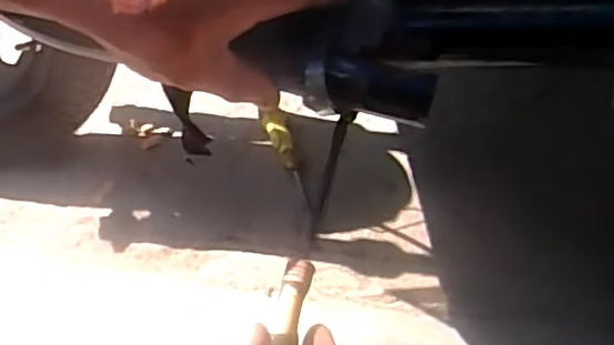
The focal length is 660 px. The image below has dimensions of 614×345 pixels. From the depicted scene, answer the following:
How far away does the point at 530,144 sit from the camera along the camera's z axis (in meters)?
0.80

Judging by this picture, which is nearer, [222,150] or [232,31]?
[232,31]

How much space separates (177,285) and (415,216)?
28.4cm

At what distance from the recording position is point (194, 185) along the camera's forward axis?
825mm

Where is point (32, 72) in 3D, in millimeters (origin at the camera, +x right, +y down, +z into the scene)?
(-345, -126, 836)

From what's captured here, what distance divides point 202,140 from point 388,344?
314mm

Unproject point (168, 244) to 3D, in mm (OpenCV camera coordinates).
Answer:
(-162, 84, 776)

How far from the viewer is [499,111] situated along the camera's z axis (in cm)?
82.4

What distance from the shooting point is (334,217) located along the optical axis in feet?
2.51

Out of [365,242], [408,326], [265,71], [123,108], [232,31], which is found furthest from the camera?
[123,108]

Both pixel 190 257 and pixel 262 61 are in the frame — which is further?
pixel 190 257

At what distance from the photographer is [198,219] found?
2.596 ft

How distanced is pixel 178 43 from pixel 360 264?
450 millimetres

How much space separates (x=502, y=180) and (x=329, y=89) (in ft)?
1.57

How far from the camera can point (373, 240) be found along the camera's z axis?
29.77 inches

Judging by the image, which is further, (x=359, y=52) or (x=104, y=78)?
(x=104, y=78)

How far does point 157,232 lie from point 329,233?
205 millimetres

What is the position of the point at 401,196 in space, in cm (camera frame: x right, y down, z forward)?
(11.2, 2.9, 79.0)

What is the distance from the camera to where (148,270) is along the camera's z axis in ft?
2.51

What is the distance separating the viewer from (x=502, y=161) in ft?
2.65

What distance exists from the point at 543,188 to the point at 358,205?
0.716 ft

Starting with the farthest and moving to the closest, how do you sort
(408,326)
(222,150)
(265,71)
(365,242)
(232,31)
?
(222,150) → (365,242) → (408,326) → (265,71) → (232,31)

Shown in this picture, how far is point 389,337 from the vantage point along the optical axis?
2.085 ft
